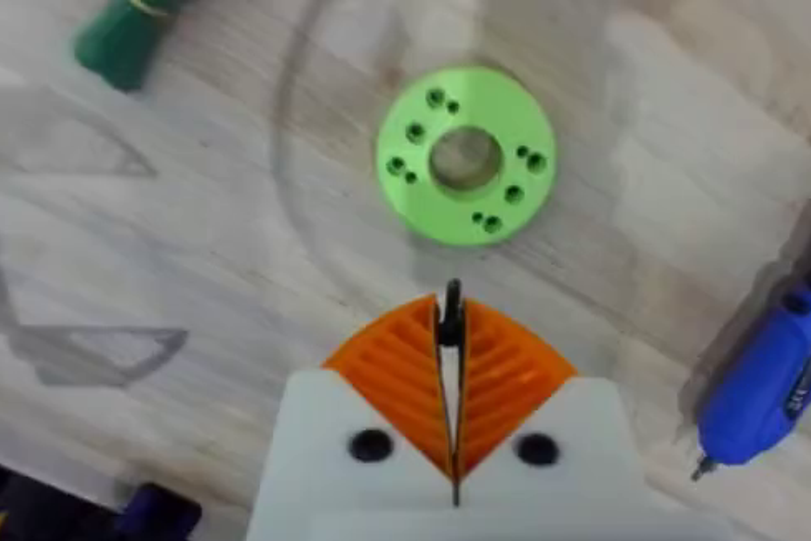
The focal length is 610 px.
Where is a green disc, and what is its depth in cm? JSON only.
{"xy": [462, 98], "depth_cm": 28.4}
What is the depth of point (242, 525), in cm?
44.3
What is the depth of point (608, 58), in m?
0.30
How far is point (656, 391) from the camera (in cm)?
38.7
